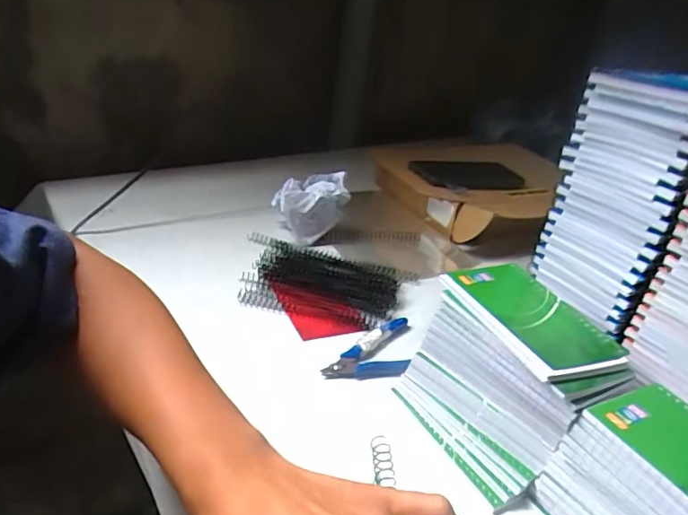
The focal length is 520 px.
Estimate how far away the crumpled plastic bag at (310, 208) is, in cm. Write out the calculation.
Endpoints: (271, 200), (349, 200)
Actual span ≈ 10.6 cm
Span in the image = 349 - 271 = 78 px
Depth = focal length · actual span / span in the image = 520 · 10.6 / 78 = 70.7 cm
